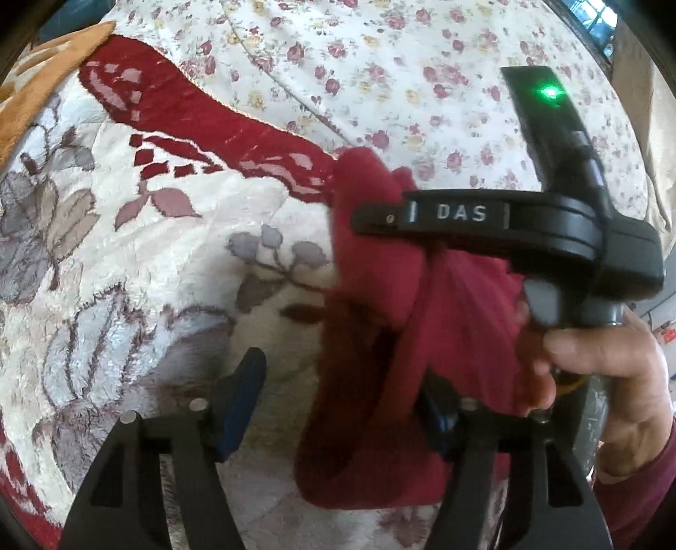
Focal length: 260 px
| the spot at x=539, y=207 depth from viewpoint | 66 mm |
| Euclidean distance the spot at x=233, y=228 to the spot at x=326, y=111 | 224 mm |
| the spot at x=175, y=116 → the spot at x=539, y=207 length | 332 mm |
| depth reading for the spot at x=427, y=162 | 313 mm |
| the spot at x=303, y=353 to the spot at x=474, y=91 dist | 403 mm |
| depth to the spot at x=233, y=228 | 158 mm |
